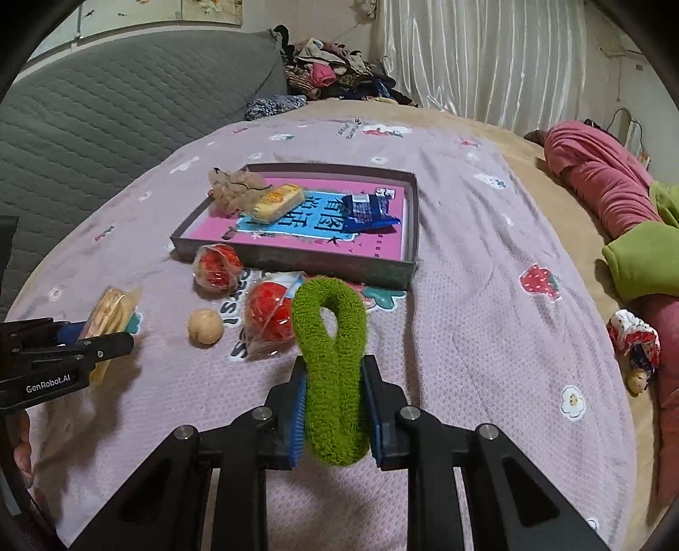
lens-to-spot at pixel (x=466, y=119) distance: 105 centimeters.
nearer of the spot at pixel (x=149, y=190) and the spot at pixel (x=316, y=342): The spot at pixel (x=316, y=342).
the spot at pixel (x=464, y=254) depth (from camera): 29 centimeters.
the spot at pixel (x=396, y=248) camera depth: 29 centimeters.
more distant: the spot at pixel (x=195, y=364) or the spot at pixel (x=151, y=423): The spot at pixel (x=195, y=364).
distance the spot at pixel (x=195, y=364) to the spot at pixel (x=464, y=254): 31 centimeters.
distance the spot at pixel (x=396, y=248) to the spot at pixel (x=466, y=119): 134 centimeters.
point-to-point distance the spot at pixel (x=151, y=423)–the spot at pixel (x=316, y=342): 17 centimeters.
